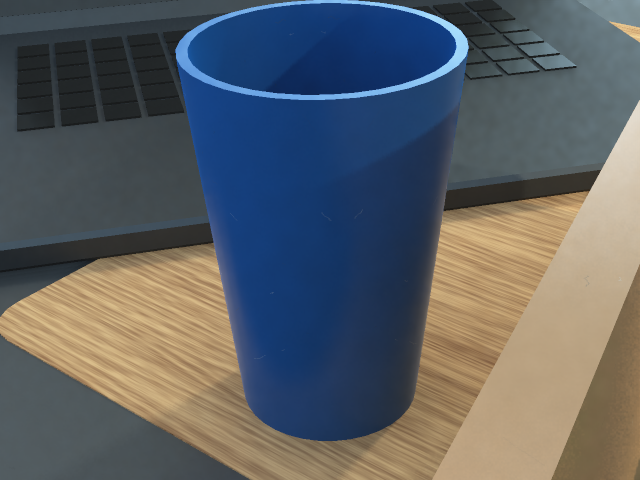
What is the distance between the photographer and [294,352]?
0.29m

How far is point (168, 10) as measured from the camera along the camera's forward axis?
604 mm

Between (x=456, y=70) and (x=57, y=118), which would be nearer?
(x=456, y=70)

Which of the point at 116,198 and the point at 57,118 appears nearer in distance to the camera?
the point at 116,198

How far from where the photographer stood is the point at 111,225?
0.40 metres

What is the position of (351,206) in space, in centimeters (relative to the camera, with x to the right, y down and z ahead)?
(0.8, -0.8, 26.2)

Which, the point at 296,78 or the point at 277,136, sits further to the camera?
the point at 296,78

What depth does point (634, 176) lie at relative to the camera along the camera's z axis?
0.18m

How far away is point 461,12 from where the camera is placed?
1.966 feet

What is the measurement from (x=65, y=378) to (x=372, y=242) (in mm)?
122

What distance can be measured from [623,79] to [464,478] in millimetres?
422

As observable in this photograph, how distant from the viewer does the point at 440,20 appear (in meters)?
0.29

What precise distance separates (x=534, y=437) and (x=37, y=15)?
0.52 meters

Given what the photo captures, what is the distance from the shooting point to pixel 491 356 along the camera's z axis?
1.119ft

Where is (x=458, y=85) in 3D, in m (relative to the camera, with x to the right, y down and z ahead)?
(0.034, -0.038, 0.267)

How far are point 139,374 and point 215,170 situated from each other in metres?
0.09

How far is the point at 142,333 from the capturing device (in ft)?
1.17

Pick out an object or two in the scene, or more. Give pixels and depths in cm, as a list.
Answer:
- cup [325, 198]: 26.0 cm
